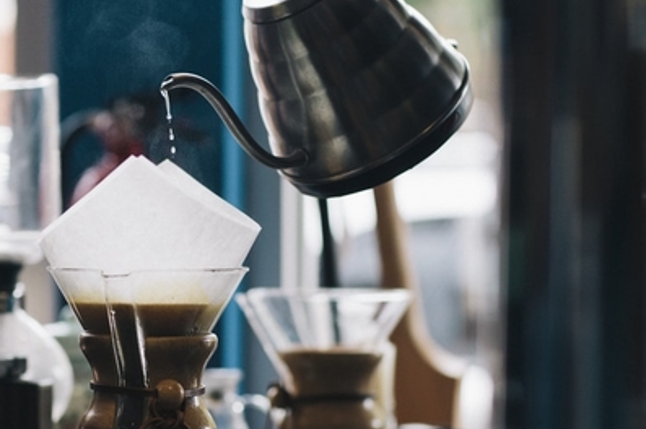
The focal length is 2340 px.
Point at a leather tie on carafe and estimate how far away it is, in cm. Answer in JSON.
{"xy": [161, 418], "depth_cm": 153.0}
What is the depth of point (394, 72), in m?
1.650
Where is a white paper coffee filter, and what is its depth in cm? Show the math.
Position in the image: (148, 225)
Opposite edges: (43, 231), (254, 221)
Span in pixels = sqrt((254 - 43)^2 + (231 - 221)^2) = 211 px
Physical span: about 14.0 cm
Distance from the camera = focal length * physical span / span in pixels = 2340 * 14.0 / 211 = 155.3 cm
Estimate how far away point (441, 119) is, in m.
1.645
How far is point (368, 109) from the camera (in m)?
1.643
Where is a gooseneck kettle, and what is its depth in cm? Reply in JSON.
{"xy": [340, 73], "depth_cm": 165.5}
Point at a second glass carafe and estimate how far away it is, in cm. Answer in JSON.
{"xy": [329, 423], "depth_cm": 185.8}
